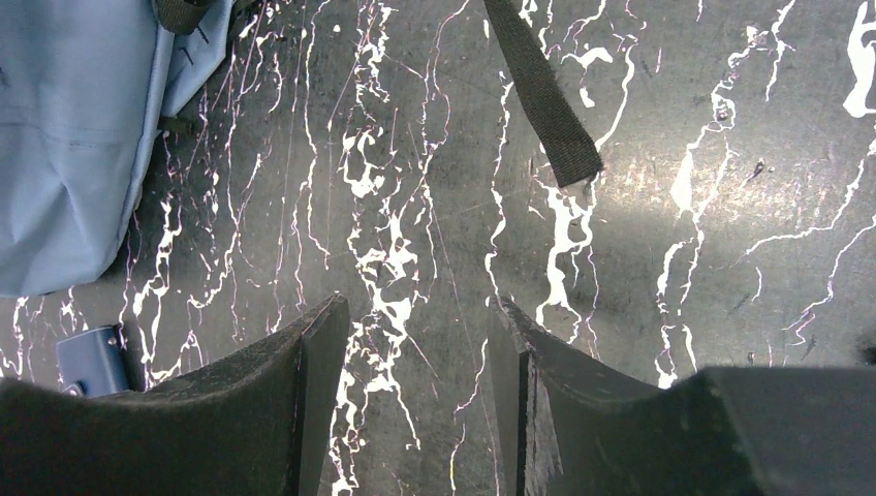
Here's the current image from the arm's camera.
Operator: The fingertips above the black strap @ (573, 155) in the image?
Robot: Nope.
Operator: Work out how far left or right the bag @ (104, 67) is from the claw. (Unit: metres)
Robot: Left 0.206 metres.
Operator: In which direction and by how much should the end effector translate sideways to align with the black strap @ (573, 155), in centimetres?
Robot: Right 8.0 centimetres.
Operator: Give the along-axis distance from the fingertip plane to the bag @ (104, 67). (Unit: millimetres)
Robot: 196 millimetres.
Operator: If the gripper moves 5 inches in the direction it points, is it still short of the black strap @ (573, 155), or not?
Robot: Nope.
